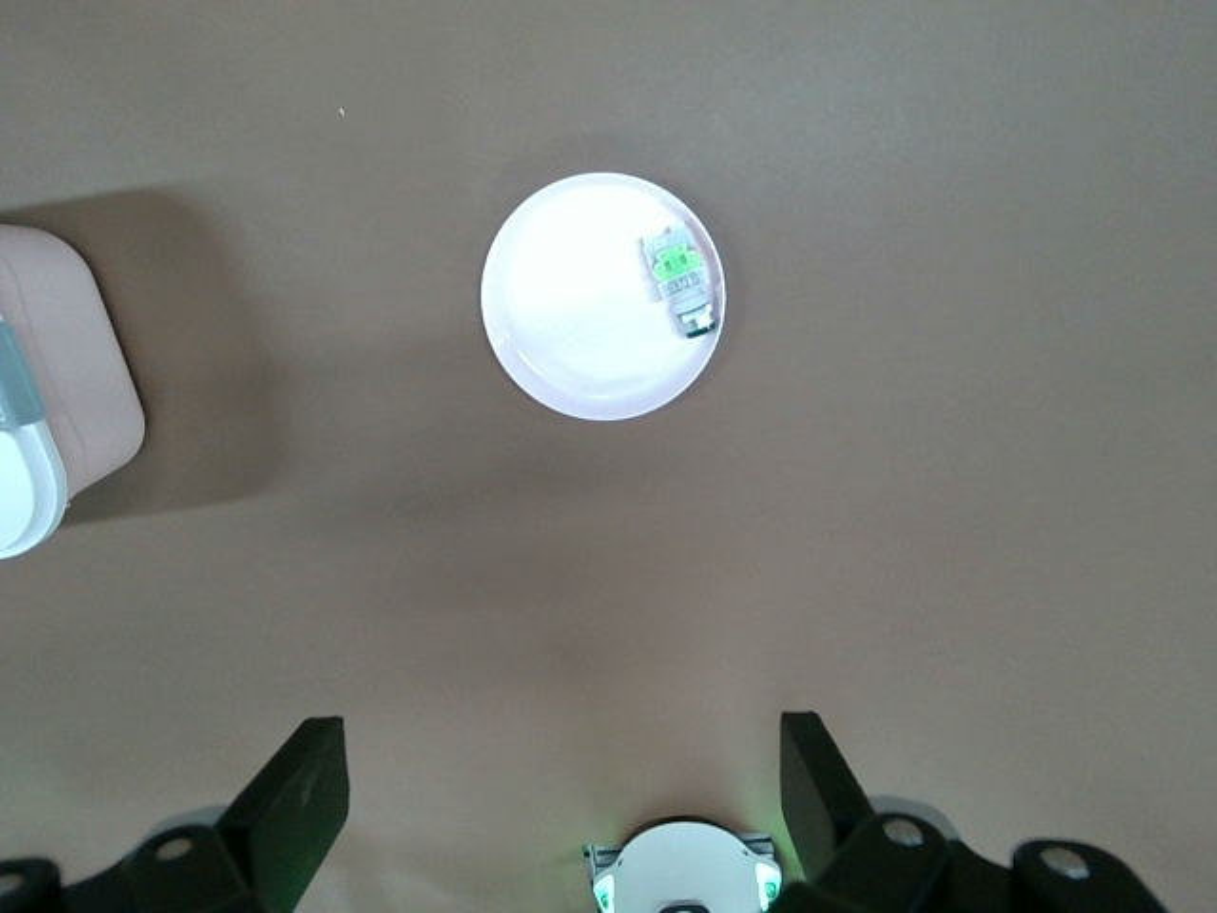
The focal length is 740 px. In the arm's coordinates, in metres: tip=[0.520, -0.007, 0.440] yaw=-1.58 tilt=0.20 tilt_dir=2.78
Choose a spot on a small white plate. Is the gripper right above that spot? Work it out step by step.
Small white plate: pixel (584, 331)
Where the gripper would land: (631, 368)
Offset right in the image ≈ -0.036 m
Offset up in the image ≈ 0.030 m
Image right, in the arm's axes = (cos(yaw), sin(yaw)) = (cos(-1.58), sin(-1.58)) = (-0.009, -1.000)
Image up, in the arm's axes = (-sin(yaw), cos(yaw)) = (1.000, -0.009)
Move = offset right × image right + offset up × image up = -0.036 × (-0.009, -1.000) + 0.030 × (1.000, -0.009) = (0.030, 0.036) m
Goal = tip + move = (0.520, -0.007) + (0.030, 0.036) = (0.550, 0.029) m
Distance to move = √(0.030² + 0.036²) = 0.047 m
Lined up (within 0.02 m)? 0.047 ≥ 0.02, so no
